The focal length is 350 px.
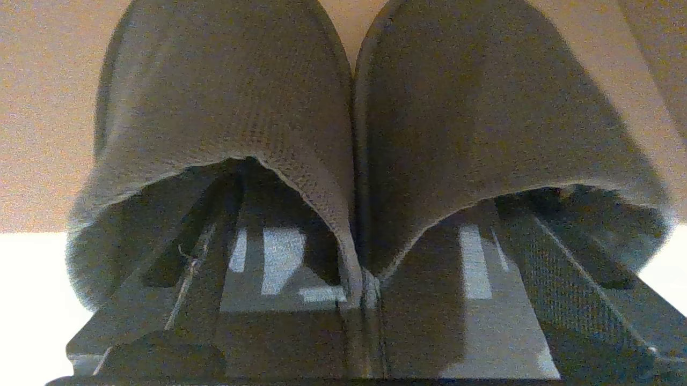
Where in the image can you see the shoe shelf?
(43, 107)

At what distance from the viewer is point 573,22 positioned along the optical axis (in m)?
0.21
